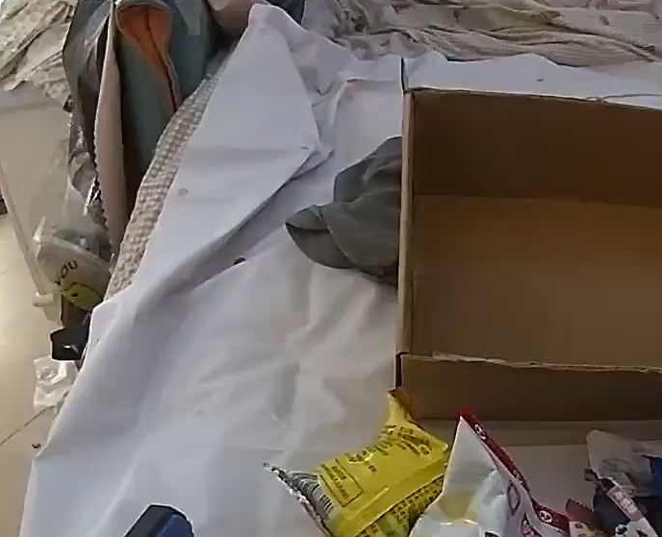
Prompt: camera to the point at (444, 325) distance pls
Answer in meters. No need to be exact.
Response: 0.38

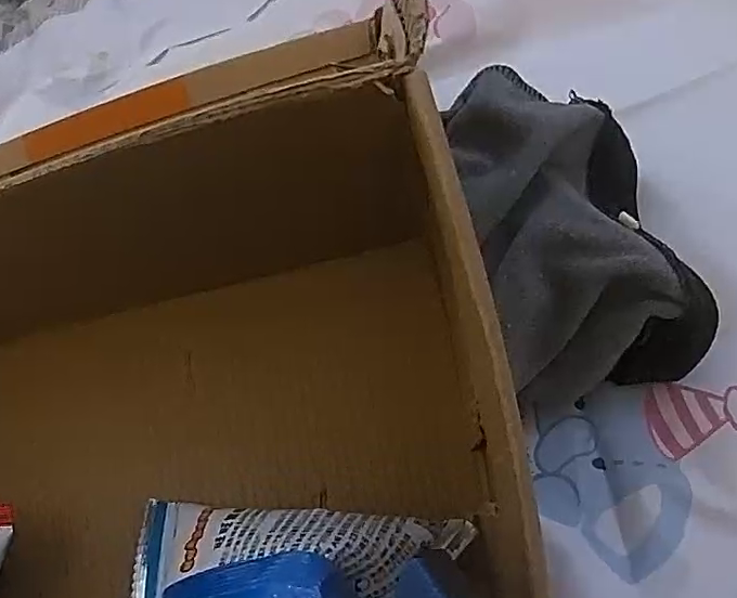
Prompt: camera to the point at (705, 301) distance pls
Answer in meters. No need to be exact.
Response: 0.23

